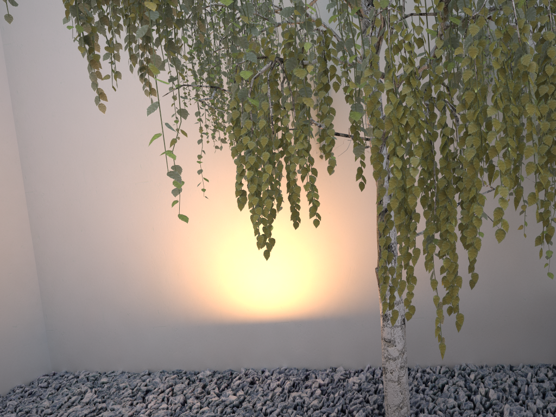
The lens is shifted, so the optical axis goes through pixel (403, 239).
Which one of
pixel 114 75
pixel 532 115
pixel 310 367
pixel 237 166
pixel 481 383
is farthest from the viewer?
pixel 310 367

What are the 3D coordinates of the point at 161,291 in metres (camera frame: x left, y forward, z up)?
(1.47, 2.75, -0.32)

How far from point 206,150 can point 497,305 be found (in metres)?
1.87

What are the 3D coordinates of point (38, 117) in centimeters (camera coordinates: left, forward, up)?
(222, 274, 73)

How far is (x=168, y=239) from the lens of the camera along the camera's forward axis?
8.88ft

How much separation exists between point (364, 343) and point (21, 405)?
184 cm

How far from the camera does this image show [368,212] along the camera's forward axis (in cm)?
250

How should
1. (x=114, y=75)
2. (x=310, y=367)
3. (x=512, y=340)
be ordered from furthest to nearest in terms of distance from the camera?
(x=310, y=367)
(x=512, y=340)
(x=114, y=75)

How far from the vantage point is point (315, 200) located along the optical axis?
3.43 ft

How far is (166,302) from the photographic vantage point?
2.76 metres

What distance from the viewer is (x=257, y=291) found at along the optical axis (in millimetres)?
2657

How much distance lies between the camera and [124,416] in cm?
223

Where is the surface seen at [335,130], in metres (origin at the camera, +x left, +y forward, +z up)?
(0.39, 2.48, 0.59)

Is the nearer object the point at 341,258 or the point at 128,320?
the point at 341,258

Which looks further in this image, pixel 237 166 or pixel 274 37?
pixel 274 37

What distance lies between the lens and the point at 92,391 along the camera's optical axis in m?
2.55

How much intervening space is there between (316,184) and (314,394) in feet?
3.64

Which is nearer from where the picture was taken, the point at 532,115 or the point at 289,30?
the point at 532,115

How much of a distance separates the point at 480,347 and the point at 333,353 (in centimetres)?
83

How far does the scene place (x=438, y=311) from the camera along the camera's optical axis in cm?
96

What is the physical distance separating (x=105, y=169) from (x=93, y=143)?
0.17m

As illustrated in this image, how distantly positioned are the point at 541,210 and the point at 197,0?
1.78 metres

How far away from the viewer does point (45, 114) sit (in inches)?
107
